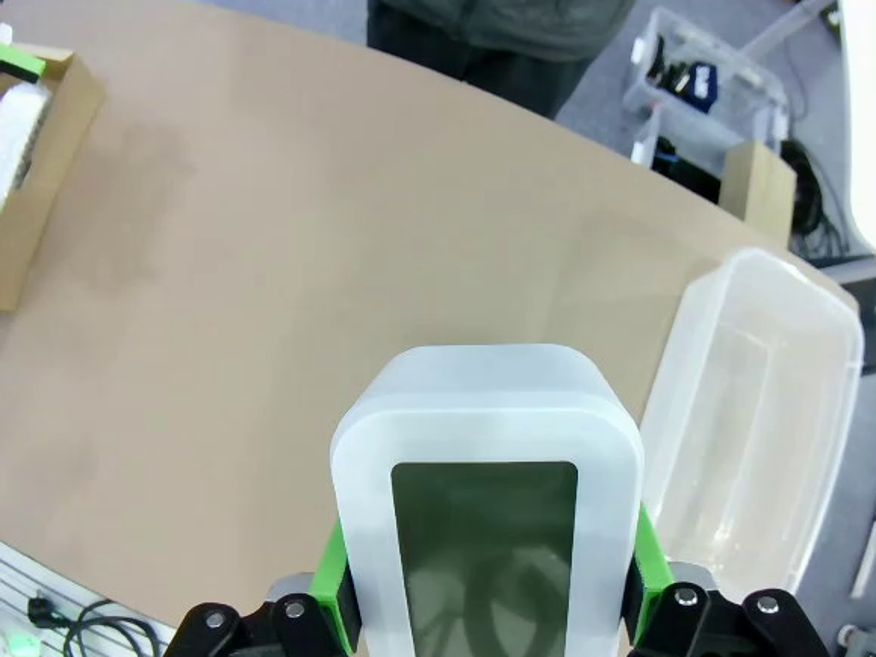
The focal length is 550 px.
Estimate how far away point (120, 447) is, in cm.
42.5
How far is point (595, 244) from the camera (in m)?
0.527
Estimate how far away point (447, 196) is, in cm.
49.4
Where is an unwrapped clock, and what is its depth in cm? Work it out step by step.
Pixel: (487, 518)
Edges: (343, 529), (635, 523)
Apparent size = sqrt((635 - 343)**2 + (529 - 523)**2) = 292 px
True size ~ 6.1 cm
Depth = focal length * true size / apparent size = 550 * 6.1 / 292 = 11.5 cm
